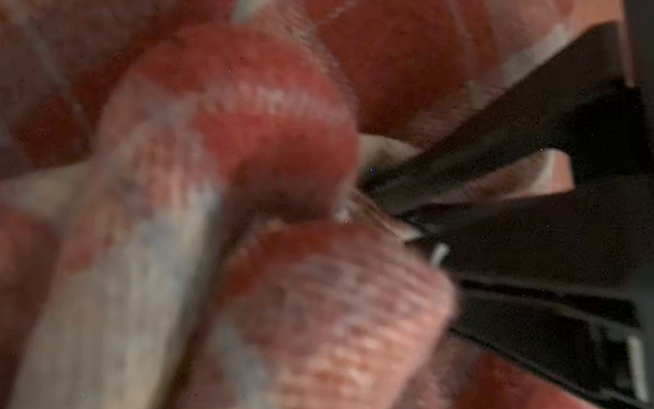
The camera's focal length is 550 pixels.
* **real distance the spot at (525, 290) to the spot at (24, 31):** 10 cm.
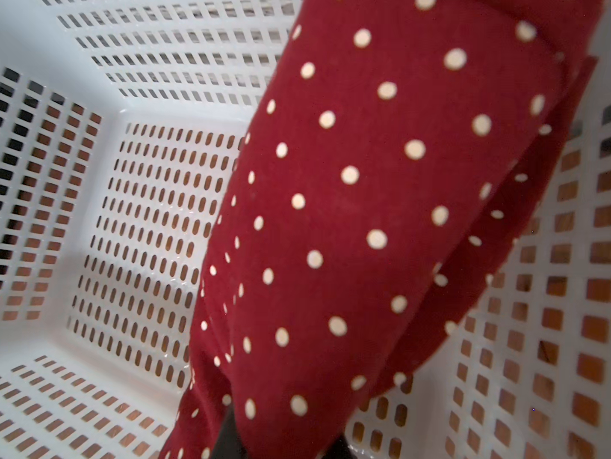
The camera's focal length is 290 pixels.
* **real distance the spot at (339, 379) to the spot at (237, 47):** 17 cm.
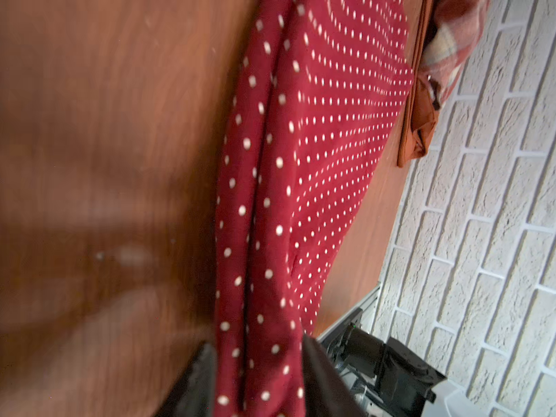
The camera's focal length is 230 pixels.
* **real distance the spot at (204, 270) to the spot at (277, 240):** 5 cm.
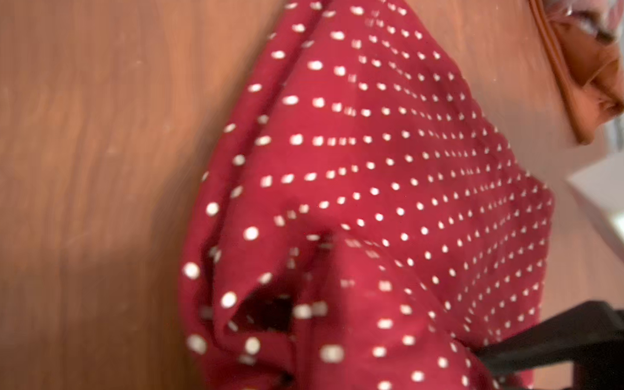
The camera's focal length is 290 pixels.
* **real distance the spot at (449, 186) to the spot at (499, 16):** 21 cm.
